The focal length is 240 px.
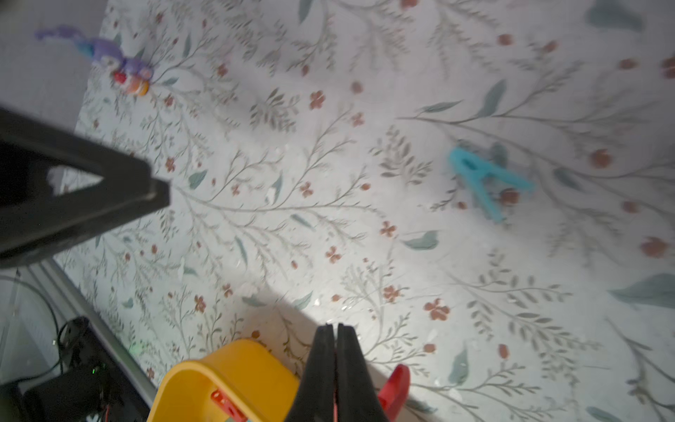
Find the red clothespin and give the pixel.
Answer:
(396, 383)

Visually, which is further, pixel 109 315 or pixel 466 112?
pixel 109 315

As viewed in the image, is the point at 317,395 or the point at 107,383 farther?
the point at 107,383

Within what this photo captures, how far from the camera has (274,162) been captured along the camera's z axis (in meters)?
0.241

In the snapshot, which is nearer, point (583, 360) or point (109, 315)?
point (583, 360)

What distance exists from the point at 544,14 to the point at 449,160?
0.352 feet

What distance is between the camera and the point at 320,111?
0.223m

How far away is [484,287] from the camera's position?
17.3 cm

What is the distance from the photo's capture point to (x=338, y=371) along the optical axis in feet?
0.241

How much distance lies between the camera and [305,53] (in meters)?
0.229

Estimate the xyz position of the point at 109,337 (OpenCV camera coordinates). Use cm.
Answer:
(-32.0, 17.3, 33.6)

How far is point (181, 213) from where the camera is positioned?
0.291 metres

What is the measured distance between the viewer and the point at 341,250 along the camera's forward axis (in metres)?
0.214

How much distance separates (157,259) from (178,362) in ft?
0.398

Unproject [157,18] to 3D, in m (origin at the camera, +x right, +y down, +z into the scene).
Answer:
(-0.233, -0.231, 0.311)

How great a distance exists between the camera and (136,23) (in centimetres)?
32.6

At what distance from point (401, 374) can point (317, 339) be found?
53 mm

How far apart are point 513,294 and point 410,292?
7.0cm
